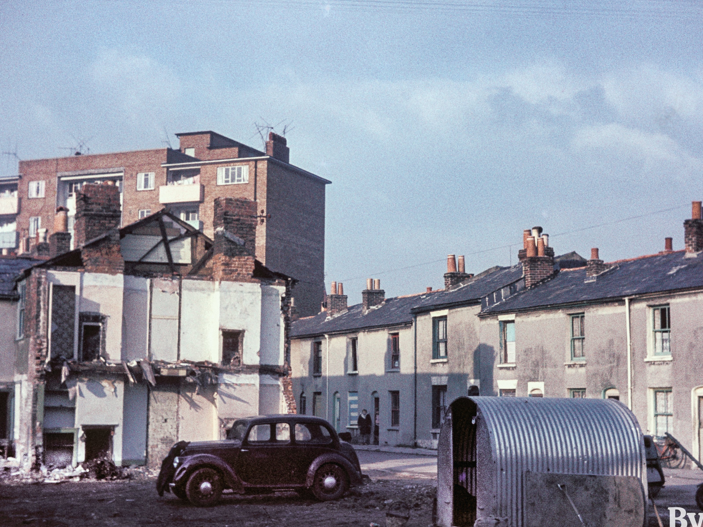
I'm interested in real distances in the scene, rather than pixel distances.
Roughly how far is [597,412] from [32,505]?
10.5 metres

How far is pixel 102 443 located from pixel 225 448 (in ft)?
20.7

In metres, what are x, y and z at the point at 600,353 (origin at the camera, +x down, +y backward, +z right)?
(2.99, -28.49, 8.27)

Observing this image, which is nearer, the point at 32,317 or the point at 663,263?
the point at 32,317

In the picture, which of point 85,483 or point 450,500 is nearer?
point 450,500

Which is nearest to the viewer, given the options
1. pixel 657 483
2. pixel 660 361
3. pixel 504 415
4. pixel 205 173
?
pixel 504 415

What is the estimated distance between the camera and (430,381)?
3630cm

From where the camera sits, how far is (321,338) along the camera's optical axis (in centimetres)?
4476

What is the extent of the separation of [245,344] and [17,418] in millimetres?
6270

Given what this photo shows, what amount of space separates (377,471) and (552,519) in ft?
39.0

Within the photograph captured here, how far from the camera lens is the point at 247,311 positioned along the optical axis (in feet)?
79.3

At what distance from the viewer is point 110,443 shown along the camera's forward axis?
22.3m

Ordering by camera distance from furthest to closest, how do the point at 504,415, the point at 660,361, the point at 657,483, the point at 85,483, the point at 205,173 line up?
the point at 205,173, the point at 660,361, the point at 85,483, the point at 657,483, the point at 504,415

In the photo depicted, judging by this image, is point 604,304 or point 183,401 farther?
point 604,304

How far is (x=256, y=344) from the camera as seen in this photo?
24.1 metres

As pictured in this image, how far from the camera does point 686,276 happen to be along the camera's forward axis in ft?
84.8

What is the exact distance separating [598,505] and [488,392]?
19.6m

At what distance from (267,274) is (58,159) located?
4754 centimetres

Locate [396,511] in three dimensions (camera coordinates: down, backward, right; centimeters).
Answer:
(475, -1651, 86)

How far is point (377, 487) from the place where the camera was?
20.4m

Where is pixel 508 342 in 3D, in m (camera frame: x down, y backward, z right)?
(2.99, -32.58, 5.97)

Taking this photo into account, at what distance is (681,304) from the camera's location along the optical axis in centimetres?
2544

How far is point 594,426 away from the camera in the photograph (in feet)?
46.4
